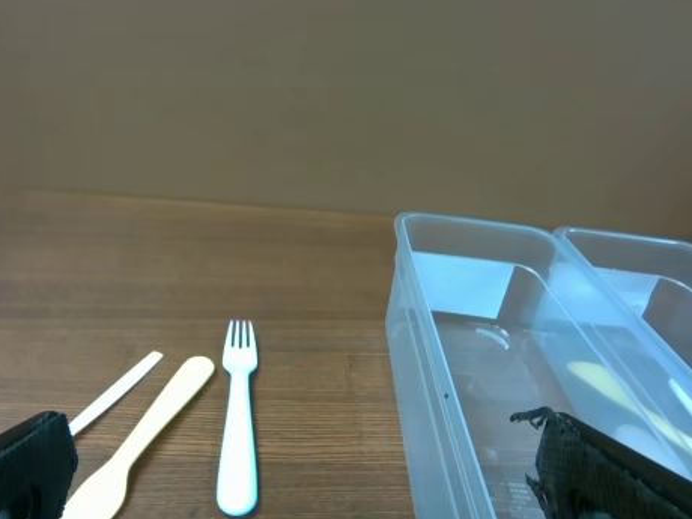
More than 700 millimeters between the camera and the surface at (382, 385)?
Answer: nope
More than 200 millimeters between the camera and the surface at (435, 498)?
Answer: yep
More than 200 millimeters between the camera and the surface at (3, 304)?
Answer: yep
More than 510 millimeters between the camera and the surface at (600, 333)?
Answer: nope
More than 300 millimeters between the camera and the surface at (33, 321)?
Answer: yep
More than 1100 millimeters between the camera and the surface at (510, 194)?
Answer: nope
